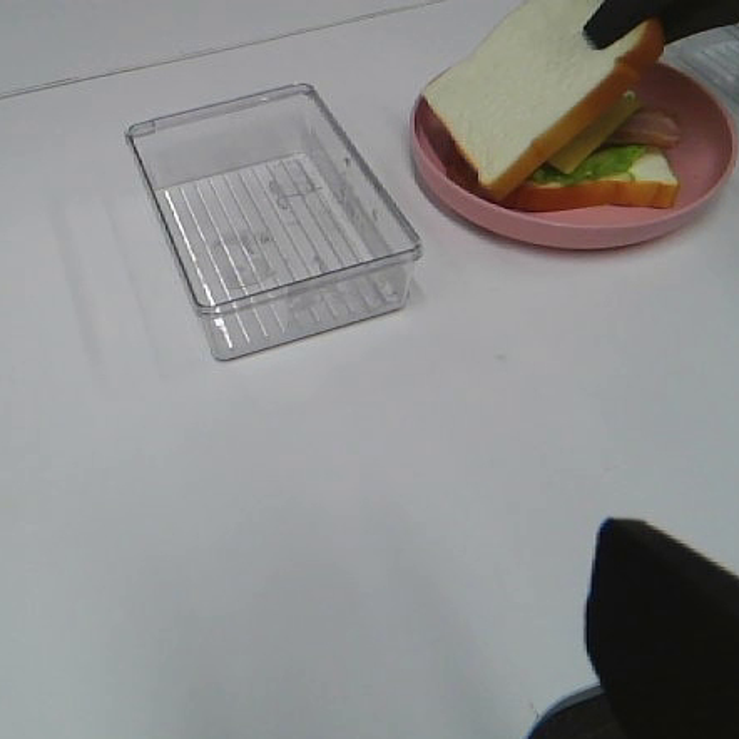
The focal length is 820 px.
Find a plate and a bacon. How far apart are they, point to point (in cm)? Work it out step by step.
Plate: pixel (704, 157), depth ~ 54.7 cm
Bacon: pixel (649, 126), depth ~ 54.4 cm
Offset in the image plane ~ 4.2 cm
Depth offset = 54.7 - 54.4 = 0.3 cm
Total distance = sqrt(offset in the image plane**2 + depth offset**2) = sqrt(4.2**2 + 0.3**2) = 4.2 cm
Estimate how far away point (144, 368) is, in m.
0.47
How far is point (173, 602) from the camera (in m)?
0.38
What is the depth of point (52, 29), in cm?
74.2
